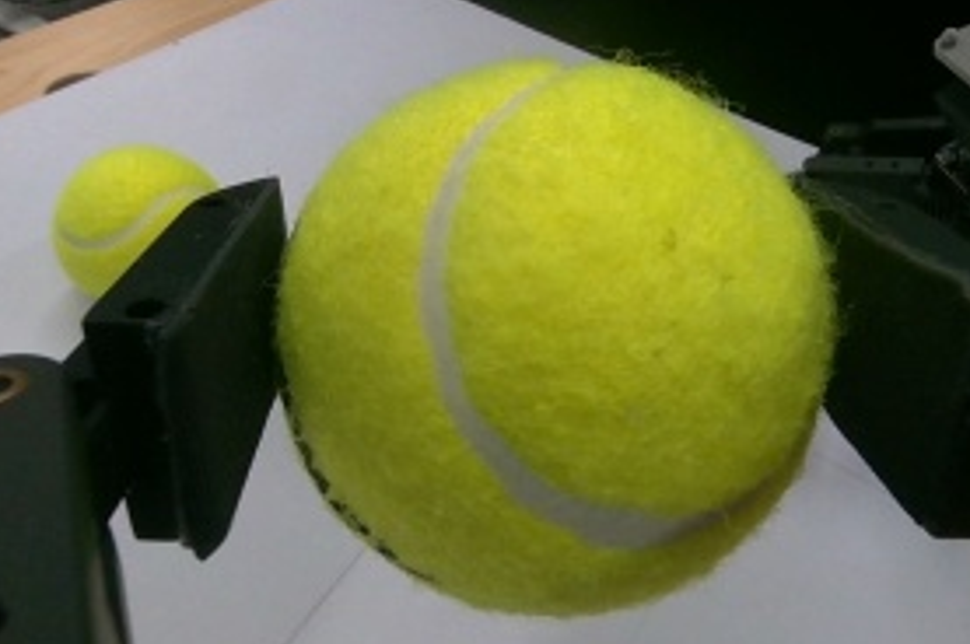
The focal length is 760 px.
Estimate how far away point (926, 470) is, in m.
0.082
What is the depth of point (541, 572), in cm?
6.7
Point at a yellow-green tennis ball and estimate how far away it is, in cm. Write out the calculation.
Position in the image: (131, 187)
Endpoints: (61, 257), (174, 152)
Apparent span = sqrt((174 - 61)^2 + (257 - 152)^2) = 154 px
Physical span: about 5.7 cm
Distance from the camera = focal length * physical span / apparent span = 760 * 5.7 / 154 = 28.1 cm
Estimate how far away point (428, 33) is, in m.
0.531
